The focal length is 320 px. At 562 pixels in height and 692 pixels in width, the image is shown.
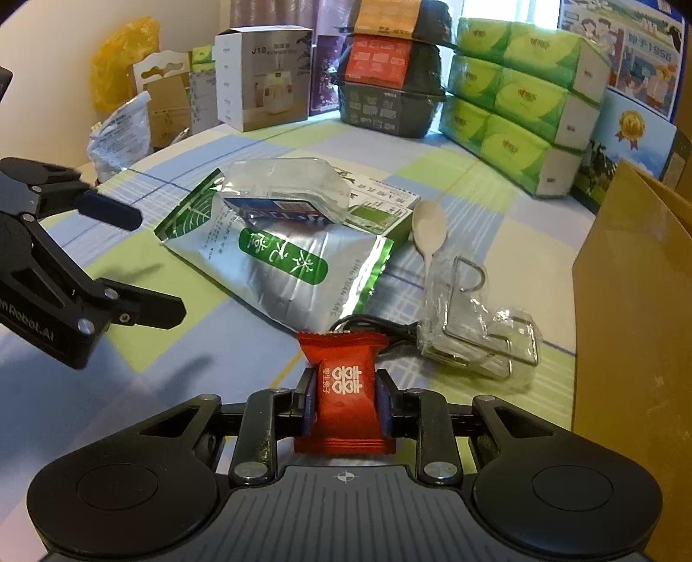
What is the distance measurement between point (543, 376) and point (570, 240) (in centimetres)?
22.5

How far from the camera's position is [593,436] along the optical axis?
0.404 feet

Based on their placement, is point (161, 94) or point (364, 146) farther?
point (161, 94)

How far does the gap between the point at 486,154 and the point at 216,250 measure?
17.09 inches

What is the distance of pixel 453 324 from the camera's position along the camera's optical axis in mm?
163

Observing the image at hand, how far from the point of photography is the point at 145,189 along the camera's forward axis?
0.33m

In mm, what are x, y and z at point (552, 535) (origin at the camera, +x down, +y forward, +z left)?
(39, 34, -34)

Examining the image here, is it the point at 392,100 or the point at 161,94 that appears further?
the point at 161,94

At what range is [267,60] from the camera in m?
0.40

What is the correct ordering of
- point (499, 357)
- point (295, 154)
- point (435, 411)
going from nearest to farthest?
point (435, 411) → point (499, 357) → point (295, 154)

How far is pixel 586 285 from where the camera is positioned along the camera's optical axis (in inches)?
8.66

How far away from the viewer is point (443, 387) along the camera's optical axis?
0.18 meters

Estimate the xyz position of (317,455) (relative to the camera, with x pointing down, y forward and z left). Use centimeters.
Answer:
(6.9, 13.0, 1.2)

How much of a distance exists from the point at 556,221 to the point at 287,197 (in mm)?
344

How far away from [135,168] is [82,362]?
0.42m

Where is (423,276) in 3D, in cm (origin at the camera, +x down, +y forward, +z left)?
(-1.8, 24.7, -6.1)

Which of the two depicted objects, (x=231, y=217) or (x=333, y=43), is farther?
(x=333, y=43)

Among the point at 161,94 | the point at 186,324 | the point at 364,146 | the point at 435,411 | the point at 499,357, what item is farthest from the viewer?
the point at 161,94

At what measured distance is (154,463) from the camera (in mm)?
52

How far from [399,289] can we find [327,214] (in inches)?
2.99

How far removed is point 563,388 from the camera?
17.8 cm

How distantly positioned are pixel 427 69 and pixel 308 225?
40.4cm

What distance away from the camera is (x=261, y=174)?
20.4cm
